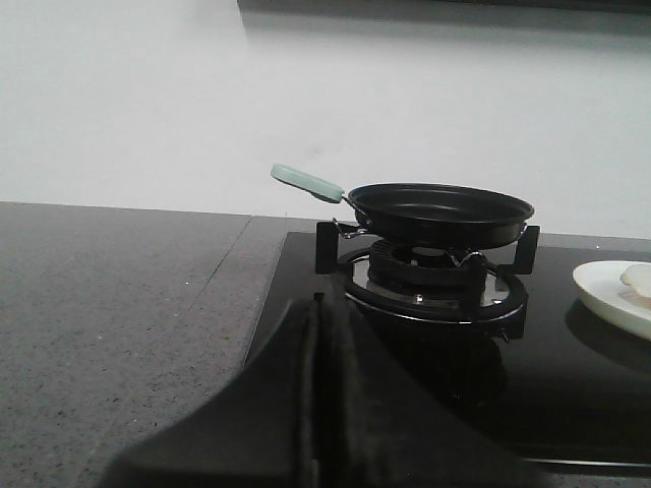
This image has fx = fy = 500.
Prompt: How much distance separates the camera from the spot at pixel [210, 276]? Use a full sentence.
Response: Relative to the camera, the spot at pixel [210, 276] sits at a depth of 0.497 metres.

Prompt: What's the distance from my viewpoint to the spot at pixel [186, 192]? Use a full sentence.
Response: Relative to the camera, the spot at pixel [186, 192] sits at a depth of 0.744 metres.

Prompt: Guess how far the spot at pixel [205, 410] is from the lens. Use a full sentence.
Response: The spot at pixel [205, 410] sits 0.066 metres from the camera.

